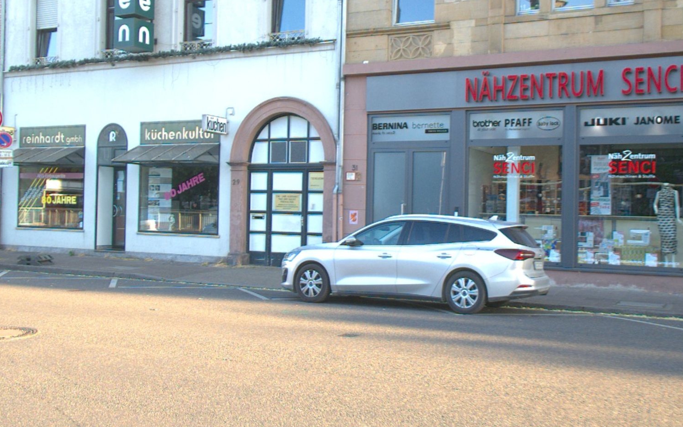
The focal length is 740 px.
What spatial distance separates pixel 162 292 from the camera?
1396cm

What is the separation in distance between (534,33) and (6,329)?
1124 cm

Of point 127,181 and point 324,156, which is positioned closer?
point 324,156

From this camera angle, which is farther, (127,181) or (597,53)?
(127,181)

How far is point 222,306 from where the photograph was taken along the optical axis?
11594 mm

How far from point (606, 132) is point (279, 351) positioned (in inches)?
374

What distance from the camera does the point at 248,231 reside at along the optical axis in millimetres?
18994

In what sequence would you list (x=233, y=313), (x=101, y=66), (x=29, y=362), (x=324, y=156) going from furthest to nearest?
(x=101, y=66), (x=324, y=156), (x=233, y=313), (x=29, y=362)

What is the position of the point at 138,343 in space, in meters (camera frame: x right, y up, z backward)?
(-2.18, -1.34, -8.21)

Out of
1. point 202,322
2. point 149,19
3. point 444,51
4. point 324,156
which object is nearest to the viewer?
point 202,322

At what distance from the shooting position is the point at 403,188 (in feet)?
55.0

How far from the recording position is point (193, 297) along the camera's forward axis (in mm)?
13167

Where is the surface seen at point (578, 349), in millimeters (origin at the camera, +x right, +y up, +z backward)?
(2604, -1430, -8057)

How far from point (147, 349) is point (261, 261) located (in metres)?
10.8

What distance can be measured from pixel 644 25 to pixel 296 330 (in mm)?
9482

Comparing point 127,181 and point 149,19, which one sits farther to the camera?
point 127,181

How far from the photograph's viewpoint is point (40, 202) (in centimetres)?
2330

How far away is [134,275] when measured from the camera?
17.2 meters

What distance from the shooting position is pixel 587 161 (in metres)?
17.9

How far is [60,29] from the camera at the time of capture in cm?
2197

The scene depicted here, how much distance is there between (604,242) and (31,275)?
13.1m

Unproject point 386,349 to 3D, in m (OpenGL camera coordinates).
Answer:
(0.48, -1.38, -7.97)

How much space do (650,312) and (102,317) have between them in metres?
8.29
